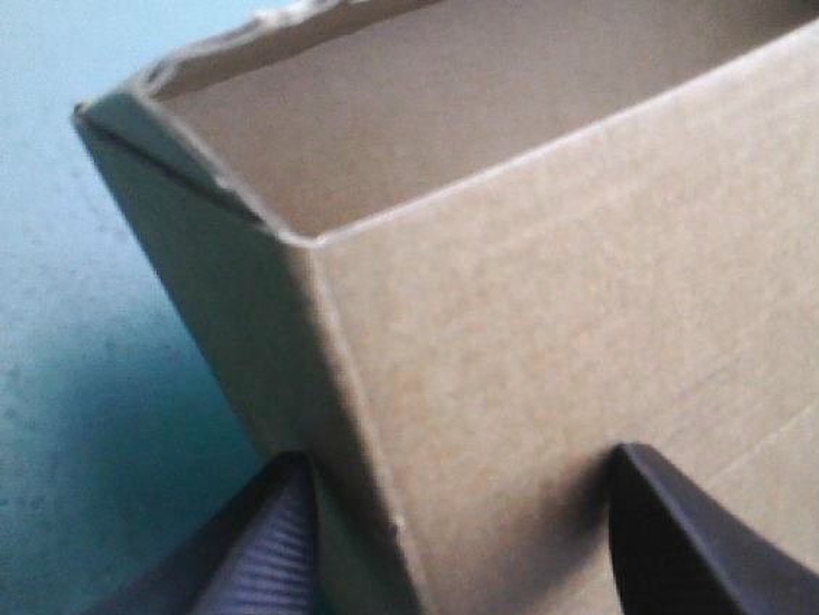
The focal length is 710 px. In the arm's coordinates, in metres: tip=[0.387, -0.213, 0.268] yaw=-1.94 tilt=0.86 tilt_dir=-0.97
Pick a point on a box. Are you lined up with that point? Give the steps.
Box: at (551, 261)
Where the gripper would land, going straight down: (467, 500)
Offset right in the picture ≈ -0.010 m (measured parallel to the ground, though from here the point appears right of the landing spot)
Offset up in the picture ≈ 0.028 m
Picture right, in the arm's axes = (cos(yaw), sin(yaw)) = (cos(-1.94), sin(-1.94)) = (-0.361, -0.933)
Picture up, in the arm's axes = (-sin(yaw), cos(yaw)) = (0.933, -0.361)
Move = offset right × picture right + offset up × picture up = -0.010 × (-0.361, -0.933) + 0.028 × (0.933, -0.361) = (0.030, -0.001) m
Target = tip + move = (0.387, -0.213) + (0.030, -0.001) = (0.417, -0.214) m
Distance to move = √(0.030² + (-0.001)²) = 0.030 m
Lined up (within 0.02 m)? 0.030 ≥ 0.02, so no
